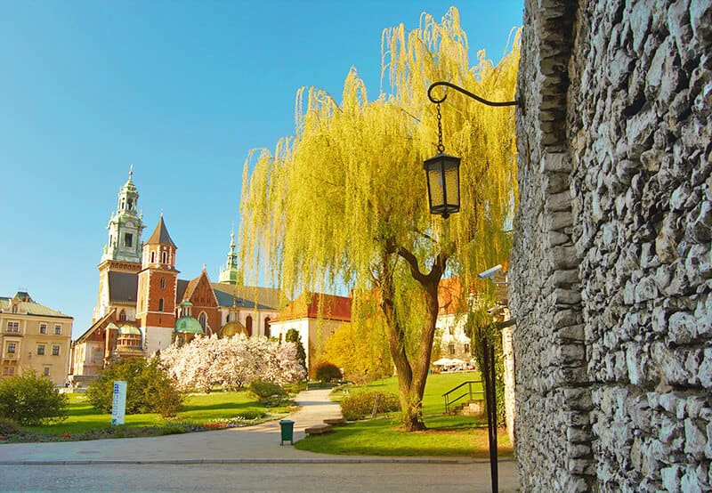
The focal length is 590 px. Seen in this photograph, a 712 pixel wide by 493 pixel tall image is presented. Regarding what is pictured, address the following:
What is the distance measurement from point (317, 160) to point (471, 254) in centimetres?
367

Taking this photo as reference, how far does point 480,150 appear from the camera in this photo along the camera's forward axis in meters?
11.7

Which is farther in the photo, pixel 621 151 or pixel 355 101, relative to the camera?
pixel 355 101

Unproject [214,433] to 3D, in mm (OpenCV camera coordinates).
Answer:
(-4628, 6108, 19141)

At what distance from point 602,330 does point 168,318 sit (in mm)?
70499

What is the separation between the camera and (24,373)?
2266cm

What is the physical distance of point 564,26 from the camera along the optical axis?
3.55 m

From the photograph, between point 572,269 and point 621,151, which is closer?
point 621,151

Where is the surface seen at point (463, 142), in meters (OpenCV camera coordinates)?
(2.10, -2.04, 11.52)

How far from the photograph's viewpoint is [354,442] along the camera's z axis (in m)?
13.8

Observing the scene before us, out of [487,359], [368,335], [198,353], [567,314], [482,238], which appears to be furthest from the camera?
[198,353]

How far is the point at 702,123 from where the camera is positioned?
1.77 metres

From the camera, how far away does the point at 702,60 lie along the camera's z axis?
174 centimetres

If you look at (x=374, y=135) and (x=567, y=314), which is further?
(x=374, y=135)

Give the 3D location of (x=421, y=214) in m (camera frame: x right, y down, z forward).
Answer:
(1.40, -0.69, 12.55)

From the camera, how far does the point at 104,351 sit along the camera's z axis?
69.1 metres

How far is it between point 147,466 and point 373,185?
7362 millimetres

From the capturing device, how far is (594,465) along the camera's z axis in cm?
342

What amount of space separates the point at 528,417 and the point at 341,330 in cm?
4295

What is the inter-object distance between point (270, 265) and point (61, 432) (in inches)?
439

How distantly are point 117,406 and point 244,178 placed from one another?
11.0 metres

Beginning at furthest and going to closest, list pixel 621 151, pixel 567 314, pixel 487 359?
1. pixel 487 359
2. pixel 567 314
3. pixel 621 151

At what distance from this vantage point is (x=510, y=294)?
7.93 metres
